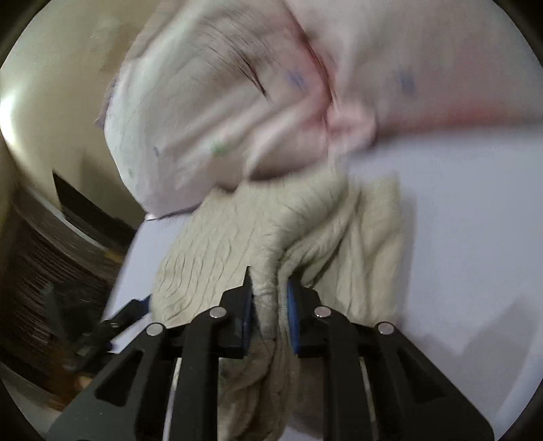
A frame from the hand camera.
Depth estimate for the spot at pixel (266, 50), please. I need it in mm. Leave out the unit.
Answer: 183
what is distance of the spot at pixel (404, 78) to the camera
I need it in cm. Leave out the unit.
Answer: 13.2
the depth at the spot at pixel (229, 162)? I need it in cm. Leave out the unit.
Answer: 28.4
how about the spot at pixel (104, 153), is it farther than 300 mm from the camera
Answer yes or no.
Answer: Yes.
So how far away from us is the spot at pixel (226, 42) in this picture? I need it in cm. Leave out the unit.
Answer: 17.3
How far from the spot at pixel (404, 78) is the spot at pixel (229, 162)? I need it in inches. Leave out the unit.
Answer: 9.6
